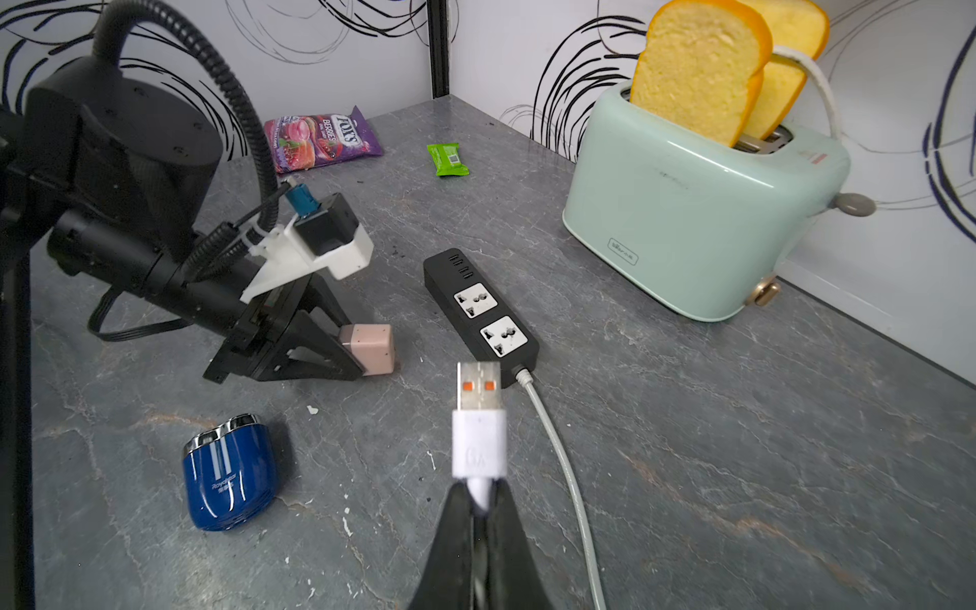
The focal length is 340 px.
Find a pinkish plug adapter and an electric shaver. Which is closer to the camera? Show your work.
Pinkish plug adapter: at (370, 348), depth ~ 29.5 cm
Electric shaver: at (229, 476), depth ~ 24.1 cm
Depths: 24.1 < 29.5
Closer: electric shaver
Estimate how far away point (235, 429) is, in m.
0.260
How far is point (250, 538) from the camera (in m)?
0.245
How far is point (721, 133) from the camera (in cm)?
29.0
